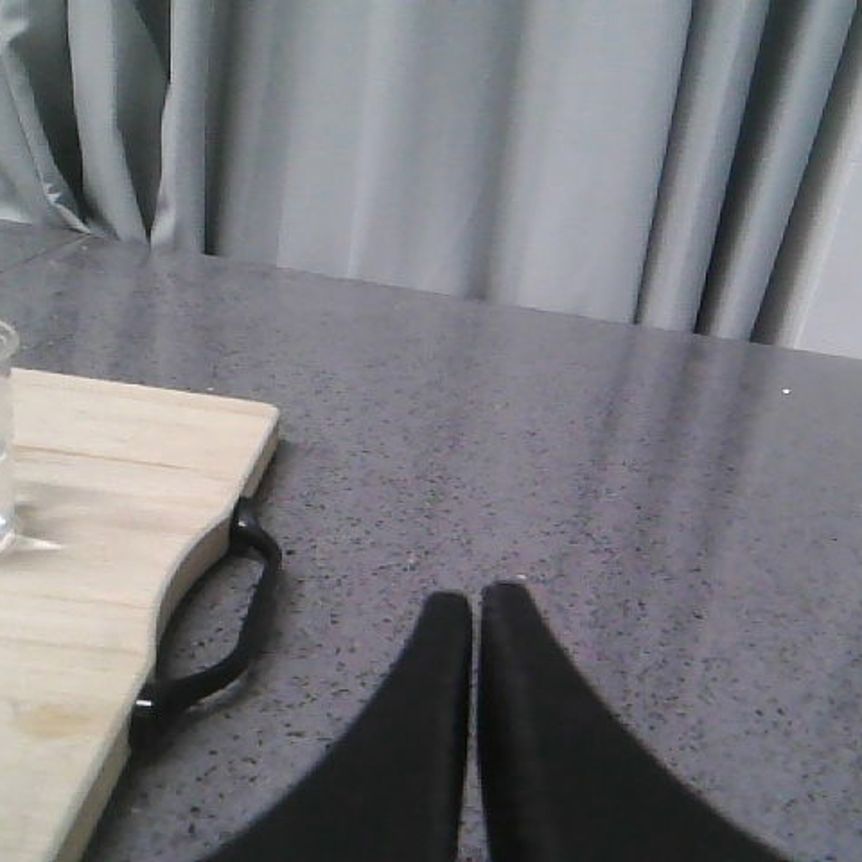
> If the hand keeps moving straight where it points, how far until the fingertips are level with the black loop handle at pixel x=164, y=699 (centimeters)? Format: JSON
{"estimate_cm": 7.8}
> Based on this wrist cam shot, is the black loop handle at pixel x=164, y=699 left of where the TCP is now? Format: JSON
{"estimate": true}
